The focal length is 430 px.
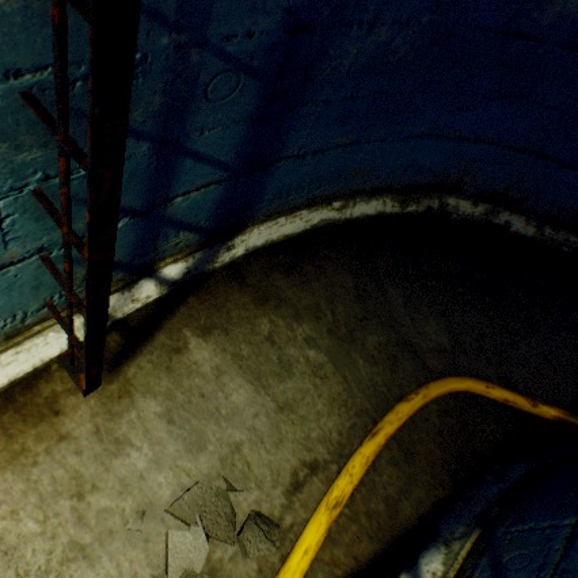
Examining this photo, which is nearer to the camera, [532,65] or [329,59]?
[329,59]

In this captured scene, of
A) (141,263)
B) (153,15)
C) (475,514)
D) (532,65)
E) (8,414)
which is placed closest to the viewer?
(153,15)

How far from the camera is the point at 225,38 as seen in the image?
3.87 ft

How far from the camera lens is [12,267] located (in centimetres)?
126

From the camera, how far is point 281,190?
7.48 feet

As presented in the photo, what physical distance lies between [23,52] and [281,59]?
871mm

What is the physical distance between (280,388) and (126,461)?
0.74 metres

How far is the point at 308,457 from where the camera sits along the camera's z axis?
6.45 feet

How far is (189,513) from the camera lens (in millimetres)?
1623

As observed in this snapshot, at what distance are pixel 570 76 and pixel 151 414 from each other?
9.33ft

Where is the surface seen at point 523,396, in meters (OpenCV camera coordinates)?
(1.25, 0.57, 2.55)

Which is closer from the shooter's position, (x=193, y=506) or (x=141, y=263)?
(x=193, y=506)

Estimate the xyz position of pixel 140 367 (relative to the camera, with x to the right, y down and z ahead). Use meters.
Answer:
(-0.66, 0.34, 1.88)

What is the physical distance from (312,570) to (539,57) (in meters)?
2.67

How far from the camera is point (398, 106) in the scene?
88.3 inches

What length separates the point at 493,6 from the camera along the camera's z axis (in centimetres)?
194

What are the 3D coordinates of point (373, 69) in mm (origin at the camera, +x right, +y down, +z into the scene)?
(361, -956, 1870)

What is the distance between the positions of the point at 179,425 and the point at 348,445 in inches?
30.4

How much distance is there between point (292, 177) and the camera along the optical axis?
7.31ft

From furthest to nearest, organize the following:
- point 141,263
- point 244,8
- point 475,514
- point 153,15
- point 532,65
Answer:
point 532,65 > point 475,514 > point 141,263 > point 244,8 > point 153,15

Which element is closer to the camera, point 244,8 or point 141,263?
point 244,8

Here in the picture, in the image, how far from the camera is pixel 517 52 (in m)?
2.28

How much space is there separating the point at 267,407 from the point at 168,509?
594mm
